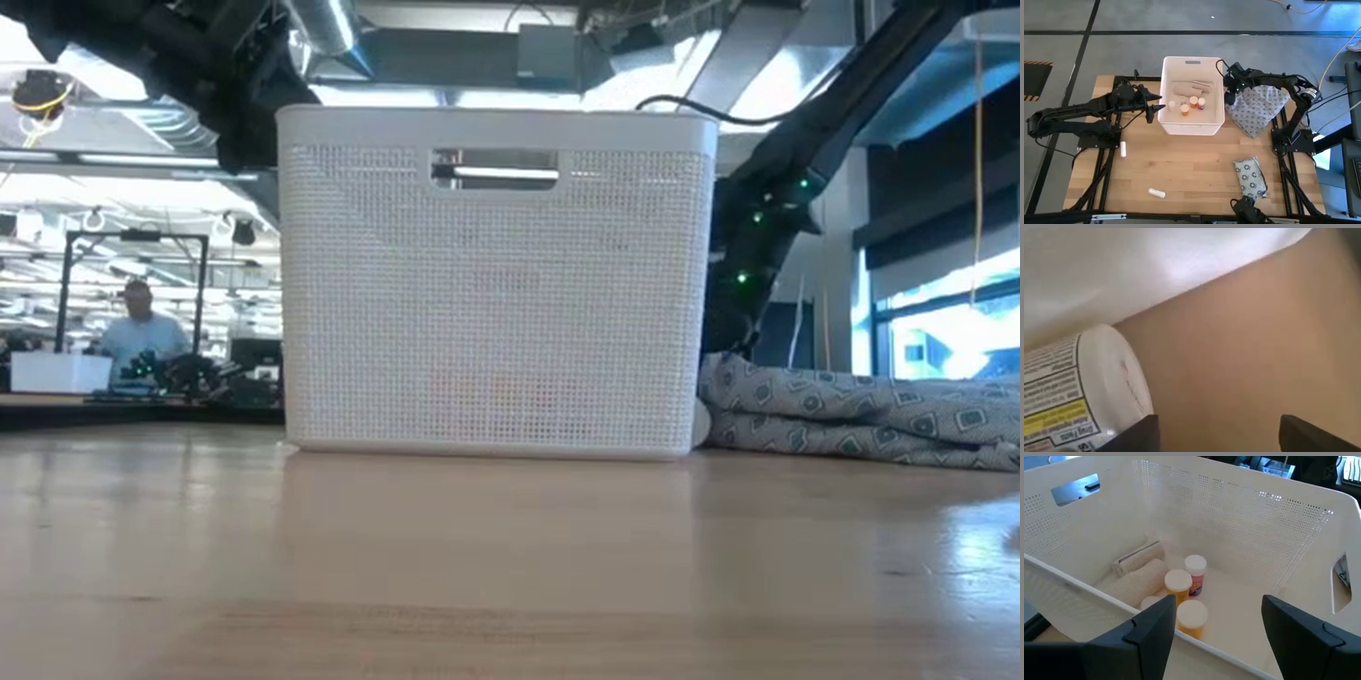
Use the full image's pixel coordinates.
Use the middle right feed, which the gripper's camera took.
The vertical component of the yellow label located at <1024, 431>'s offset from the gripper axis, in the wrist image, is 0.8 centimetres up.
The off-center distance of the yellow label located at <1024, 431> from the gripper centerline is 6.2 centimetres to the left.
